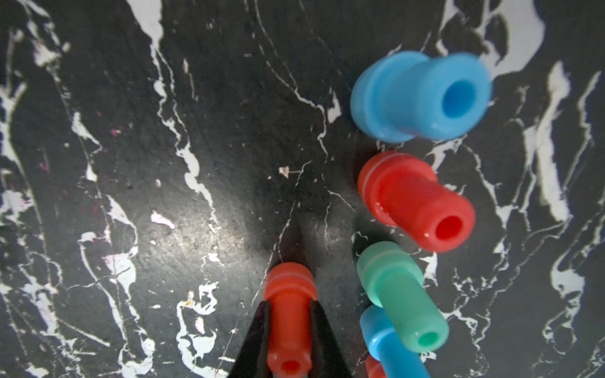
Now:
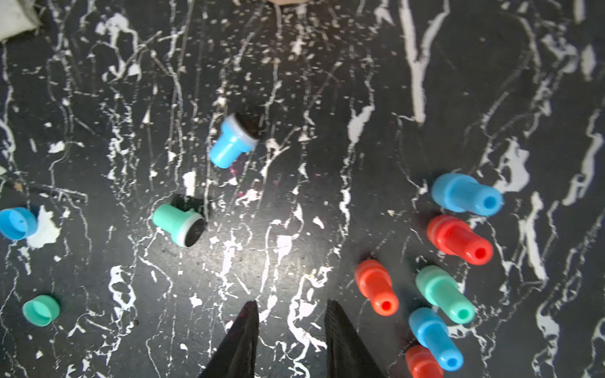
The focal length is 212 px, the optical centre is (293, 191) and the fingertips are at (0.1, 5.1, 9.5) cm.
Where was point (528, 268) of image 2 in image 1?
[540, 208]
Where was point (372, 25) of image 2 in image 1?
out of view
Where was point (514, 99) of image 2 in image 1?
out of view
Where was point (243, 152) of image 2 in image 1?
out of view
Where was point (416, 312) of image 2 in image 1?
[368, 312]
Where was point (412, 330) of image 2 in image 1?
[365, 339]
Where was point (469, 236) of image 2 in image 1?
[425, 192]
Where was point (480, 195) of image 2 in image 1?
[431, 86]
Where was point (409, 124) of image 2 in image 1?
out of view
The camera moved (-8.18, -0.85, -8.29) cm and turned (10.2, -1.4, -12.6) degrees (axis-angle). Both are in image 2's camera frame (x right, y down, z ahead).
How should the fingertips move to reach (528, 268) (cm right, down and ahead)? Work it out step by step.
In image 1: (540, 208)
Lens distortion: small, but non-square pixels can throw off triangulation
Depth ≈ 17.9 cm
Right of the camera ≈ 20.0 cm
Down from the camera ≈ 6.1 cm
From the fingertips = (right, down, depth) − fingertips = (20.0, 6.1, 17.9) − (0.1, 5.1, 9.5) = (19.9, 1.0, 8.4) cm
Between the fingers? no
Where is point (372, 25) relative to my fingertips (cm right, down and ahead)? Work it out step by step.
In image 1: out of view, so can't triangulate
Depth ≈ 14.9 cm
Right of the camera ≈ 5.6 cm
Down from the camera ≈ -10.9 cm
From the fingertips = (right, down, depth) − fingertips = (5.6, -10.9, 14.9) − (0.1, 5.1, 9.5) = (5.5, -16.0, 5.4) cm
Between the fingers? no
